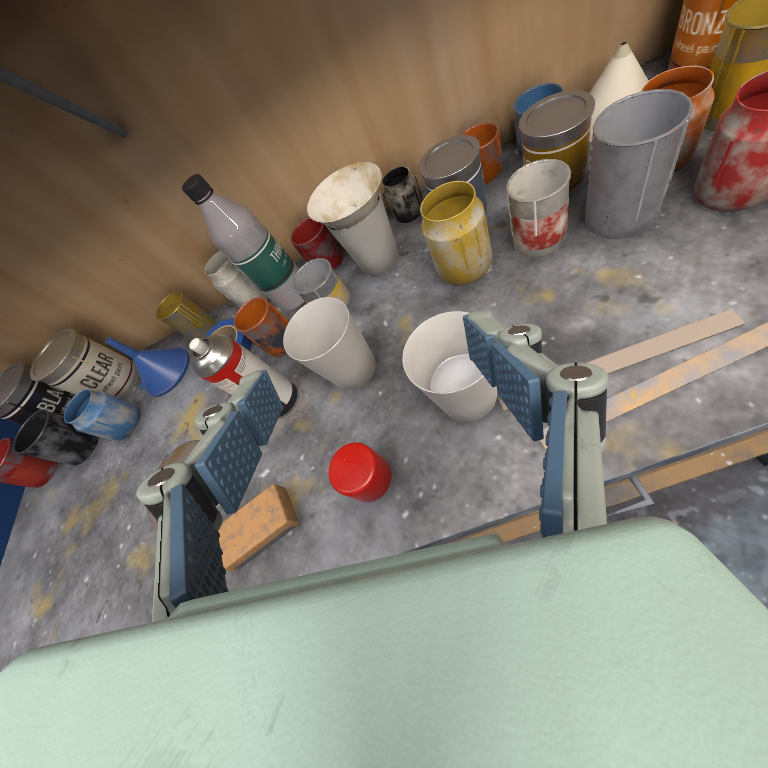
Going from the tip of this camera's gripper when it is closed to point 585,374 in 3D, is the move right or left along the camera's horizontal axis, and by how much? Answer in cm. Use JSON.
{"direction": "right", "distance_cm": 6.4}

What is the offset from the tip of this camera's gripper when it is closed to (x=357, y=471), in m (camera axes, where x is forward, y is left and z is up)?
(0.243, 0.024, -0.107)

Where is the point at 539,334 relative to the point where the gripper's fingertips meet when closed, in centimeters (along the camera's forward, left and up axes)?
(-3.7, -6.6, 1.4)

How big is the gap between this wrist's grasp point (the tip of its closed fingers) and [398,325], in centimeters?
39.6

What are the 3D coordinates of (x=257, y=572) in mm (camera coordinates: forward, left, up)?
(462, 166, -247)

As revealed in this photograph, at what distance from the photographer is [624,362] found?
398 mm

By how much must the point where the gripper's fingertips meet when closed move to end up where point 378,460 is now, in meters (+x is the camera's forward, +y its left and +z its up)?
(0.252, -0.001, -0.096)

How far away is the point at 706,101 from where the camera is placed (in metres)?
0.419

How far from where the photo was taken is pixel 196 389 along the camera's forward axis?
68.0cm

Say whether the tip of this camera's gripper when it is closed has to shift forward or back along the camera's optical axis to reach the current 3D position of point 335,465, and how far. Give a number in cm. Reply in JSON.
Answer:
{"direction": "forward", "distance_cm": 25.8}

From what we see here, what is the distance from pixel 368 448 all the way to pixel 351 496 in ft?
0.192

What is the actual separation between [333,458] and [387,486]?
76mm

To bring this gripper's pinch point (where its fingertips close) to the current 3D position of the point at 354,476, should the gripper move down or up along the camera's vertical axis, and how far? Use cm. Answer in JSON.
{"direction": "down", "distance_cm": 11.2}

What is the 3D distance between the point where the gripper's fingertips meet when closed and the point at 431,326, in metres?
0.244

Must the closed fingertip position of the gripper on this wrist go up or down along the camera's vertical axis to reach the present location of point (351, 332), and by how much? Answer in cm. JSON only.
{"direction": "up", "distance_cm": 6.1}

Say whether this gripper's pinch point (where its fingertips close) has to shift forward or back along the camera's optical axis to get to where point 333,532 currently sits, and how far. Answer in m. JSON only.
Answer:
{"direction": "forward", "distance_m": 0.276}

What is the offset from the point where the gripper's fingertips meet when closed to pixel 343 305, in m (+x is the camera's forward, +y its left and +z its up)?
(0.291, 0.046, 0.098)

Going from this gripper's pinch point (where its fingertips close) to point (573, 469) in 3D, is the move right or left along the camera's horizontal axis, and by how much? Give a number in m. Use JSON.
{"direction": "right", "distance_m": 0.047}

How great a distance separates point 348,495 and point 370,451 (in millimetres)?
56

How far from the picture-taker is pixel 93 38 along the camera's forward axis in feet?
1.403
